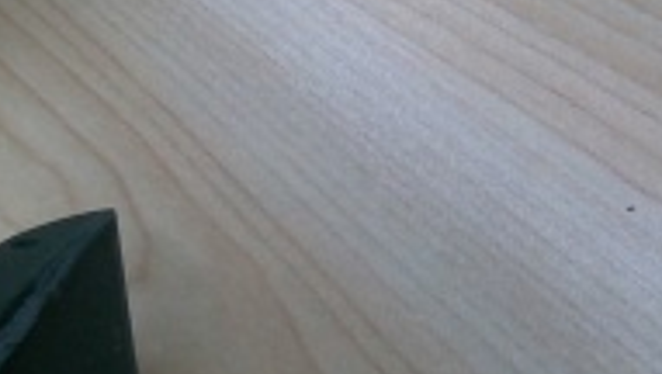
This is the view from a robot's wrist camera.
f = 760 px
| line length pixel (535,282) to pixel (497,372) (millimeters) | 15 |
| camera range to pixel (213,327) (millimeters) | 117 |
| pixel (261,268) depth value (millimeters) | 120 |
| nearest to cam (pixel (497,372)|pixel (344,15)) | pixel (497,372) |
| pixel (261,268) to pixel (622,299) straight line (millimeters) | 56 |
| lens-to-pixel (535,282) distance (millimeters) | 115 |
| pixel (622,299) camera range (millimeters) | 113 |
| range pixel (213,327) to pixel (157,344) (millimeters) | 9 |
